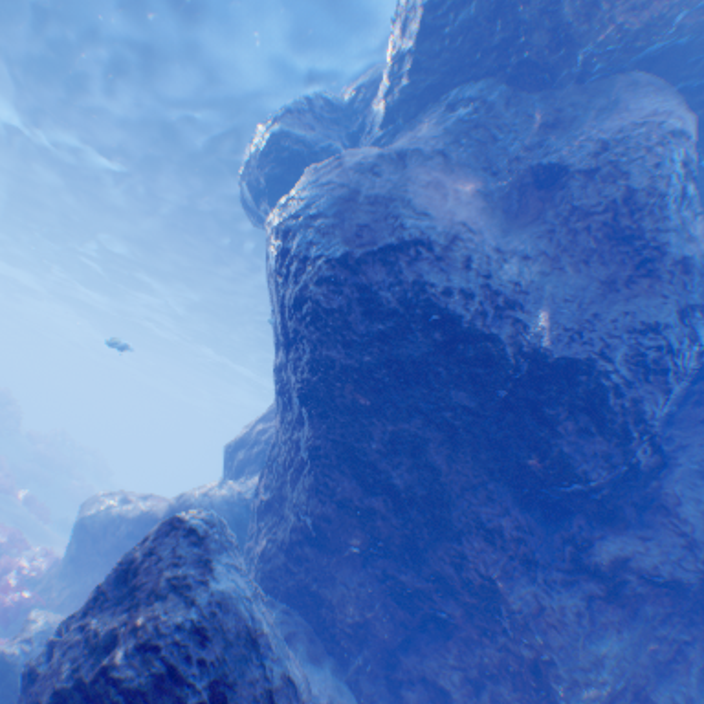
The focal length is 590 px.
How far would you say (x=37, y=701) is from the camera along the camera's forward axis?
476cm

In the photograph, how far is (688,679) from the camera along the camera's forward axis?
21.9 ft

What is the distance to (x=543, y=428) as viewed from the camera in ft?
21.9

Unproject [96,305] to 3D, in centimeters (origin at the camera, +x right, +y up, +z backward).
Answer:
(-1969, 354, -4334)

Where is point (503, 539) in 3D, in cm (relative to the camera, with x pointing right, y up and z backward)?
(170, -217, -685)

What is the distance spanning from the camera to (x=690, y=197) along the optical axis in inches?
293

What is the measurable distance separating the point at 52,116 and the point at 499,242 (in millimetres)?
17577

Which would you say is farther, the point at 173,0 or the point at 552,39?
the point at 173,0

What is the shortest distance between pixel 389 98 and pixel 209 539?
7.03 meters

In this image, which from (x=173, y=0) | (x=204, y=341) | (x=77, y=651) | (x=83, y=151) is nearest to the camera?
(x=77, y=651)

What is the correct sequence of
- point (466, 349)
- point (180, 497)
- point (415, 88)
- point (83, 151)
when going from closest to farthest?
point (466, 349) → point (415, 88) → point (180, 497) → point (83, 151)

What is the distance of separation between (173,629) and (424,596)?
12.5ft

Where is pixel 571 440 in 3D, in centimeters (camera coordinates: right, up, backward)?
(233, -98, -658)

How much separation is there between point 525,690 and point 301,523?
315 centimetres

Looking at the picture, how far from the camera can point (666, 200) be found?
721 centimetres

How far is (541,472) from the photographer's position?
22.2ft

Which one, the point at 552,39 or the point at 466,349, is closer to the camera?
the point at 466,349

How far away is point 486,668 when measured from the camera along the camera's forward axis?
22.7 feet

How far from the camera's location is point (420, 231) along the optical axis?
687cm

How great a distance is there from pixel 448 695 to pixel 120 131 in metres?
17.8

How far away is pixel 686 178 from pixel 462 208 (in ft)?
8.44

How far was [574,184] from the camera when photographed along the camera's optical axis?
731cm

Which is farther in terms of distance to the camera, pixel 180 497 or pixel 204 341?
pixel 204 341
